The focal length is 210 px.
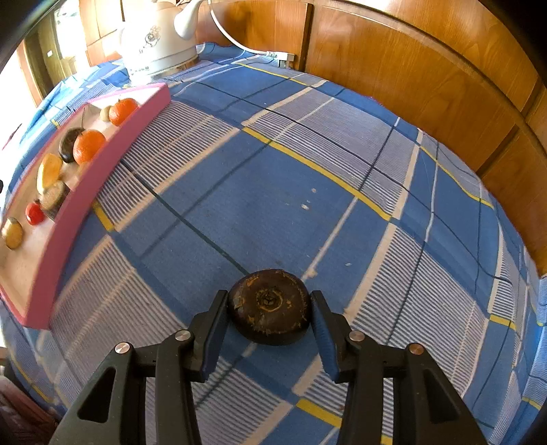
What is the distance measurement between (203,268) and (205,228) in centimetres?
2.9

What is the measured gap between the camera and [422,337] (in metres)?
0.117

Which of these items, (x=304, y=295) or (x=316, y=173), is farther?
(x=316, y=173)

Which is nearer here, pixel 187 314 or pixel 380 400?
pixel 380 400

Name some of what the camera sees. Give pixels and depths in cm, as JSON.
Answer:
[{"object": "dark round fruit", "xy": [269, 306], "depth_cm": 10.5}, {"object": "blue plaid table", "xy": [274, 191], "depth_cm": 16.1}]

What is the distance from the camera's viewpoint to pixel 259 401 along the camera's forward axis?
3.82 inches

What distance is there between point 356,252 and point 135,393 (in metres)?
0.154

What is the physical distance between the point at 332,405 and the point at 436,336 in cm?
10.3

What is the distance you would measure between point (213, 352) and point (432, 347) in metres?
0.163

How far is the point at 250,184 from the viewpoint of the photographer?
163 mm

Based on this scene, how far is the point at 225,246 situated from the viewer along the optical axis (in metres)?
0.139

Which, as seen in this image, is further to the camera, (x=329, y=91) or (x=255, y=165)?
(x=329, y=91)

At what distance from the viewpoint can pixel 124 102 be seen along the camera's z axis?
0.161 m

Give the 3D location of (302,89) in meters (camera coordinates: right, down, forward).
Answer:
(0.048, -0.213, 0.242)

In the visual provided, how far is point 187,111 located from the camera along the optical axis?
20.1 centimetres

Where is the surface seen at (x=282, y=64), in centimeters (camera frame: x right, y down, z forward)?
(2.5, -31.9, 28.7)

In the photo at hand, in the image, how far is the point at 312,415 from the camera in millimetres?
93

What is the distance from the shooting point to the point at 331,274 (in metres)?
0.136
